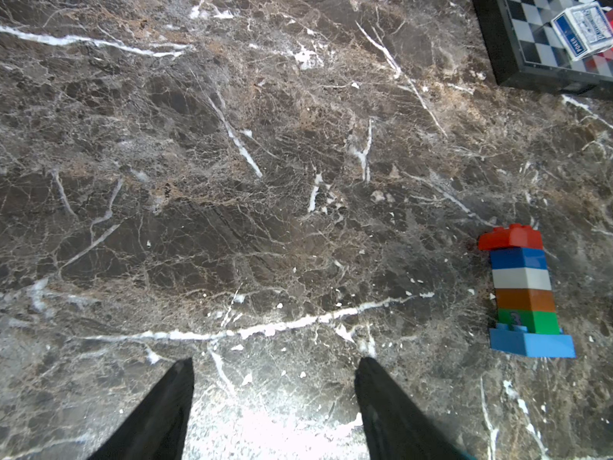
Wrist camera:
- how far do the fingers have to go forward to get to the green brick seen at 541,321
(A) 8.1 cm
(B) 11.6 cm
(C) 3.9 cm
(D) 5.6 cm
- B
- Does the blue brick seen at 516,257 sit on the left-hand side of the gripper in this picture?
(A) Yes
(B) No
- B
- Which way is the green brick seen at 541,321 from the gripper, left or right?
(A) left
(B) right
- B
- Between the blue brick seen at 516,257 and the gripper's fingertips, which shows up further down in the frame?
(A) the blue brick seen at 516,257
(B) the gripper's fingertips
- B
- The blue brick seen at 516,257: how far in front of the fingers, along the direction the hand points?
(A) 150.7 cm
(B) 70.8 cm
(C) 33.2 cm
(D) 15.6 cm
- D
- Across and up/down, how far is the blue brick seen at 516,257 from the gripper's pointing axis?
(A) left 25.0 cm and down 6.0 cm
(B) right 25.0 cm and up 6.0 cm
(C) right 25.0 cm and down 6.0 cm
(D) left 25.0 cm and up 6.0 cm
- C
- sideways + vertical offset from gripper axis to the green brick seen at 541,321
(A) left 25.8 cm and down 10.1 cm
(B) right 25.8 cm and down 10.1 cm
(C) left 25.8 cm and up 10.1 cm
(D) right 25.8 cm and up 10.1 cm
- B
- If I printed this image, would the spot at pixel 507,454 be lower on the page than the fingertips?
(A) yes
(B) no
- A
